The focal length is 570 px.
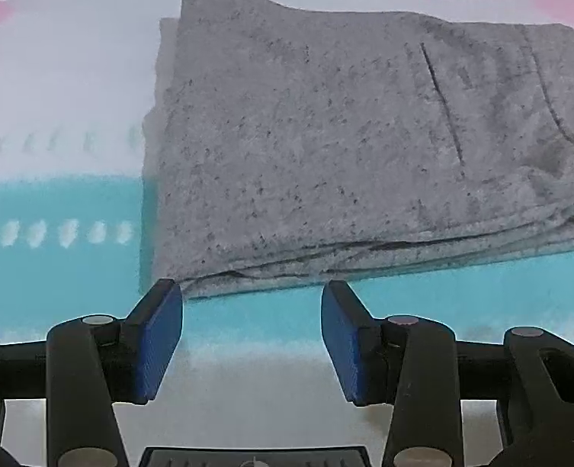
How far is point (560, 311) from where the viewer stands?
0.816 ft

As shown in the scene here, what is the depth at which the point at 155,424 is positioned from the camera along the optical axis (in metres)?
0.21

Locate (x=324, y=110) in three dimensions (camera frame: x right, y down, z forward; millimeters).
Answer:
(21, -67, 310)

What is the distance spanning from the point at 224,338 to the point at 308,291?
0.137 feet

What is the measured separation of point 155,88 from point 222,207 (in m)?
0.11

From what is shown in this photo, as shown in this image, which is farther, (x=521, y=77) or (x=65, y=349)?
(x=521, y=77)

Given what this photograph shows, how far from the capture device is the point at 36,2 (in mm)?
371

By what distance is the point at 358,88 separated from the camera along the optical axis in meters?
0.32

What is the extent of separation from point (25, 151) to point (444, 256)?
0.22m

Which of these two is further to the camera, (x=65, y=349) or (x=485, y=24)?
(x=485, y=24)

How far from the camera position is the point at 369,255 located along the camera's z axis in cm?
25.2

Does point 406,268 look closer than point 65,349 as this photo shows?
No

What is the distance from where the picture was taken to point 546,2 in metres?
0.41

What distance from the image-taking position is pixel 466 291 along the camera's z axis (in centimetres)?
25.3

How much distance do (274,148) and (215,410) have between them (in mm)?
135

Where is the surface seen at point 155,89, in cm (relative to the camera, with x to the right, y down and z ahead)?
(-7.6, -8.3, 31.9)

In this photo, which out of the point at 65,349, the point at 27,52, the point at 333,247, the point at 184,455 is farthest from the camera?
the point at 27,52

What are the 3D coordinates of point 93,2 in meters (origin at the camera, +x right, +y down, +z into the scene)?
(-0.140, -0.165, 0.374)

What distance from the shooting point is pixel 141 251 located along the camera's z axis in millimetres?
257

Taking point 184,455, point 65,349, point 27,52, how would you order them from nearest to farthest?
point 184,455 < point 65,349 < point 27,52

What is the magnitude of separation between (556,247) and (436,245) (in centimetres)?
6.9

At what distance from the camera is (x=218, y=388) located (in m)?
0.22

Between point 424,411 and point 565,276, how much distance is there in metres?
0.22
